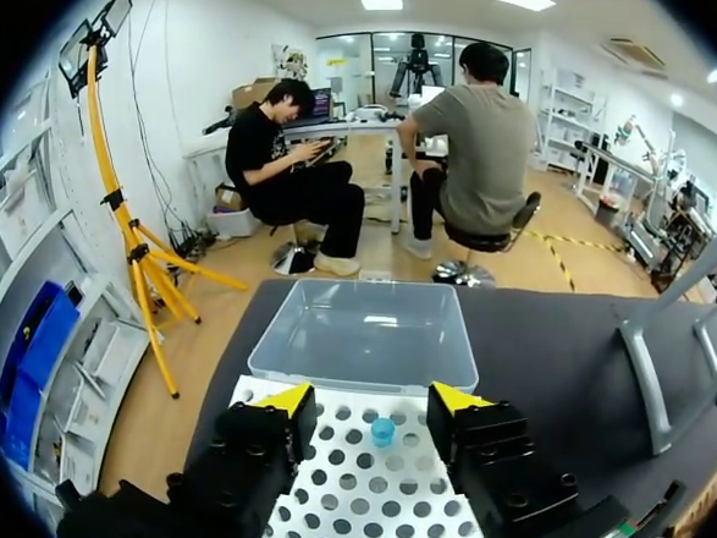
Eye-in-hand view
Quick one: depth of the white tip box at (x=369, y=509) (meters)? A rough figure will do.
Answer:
0.07 m.
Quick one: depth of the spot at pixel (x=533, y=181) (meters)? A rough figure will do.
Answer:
2.60 m.
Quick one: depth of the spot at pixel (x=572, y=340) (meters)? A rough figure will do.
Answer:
0.19 m.
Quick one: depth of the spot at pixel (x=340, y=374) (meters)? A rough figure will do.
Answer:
0.18 m.
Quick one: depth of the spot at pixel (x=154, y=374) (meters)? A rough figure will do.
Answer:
0.98 m.
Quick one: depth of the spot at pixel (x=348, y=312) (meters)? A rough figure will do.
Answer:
0.21 m.
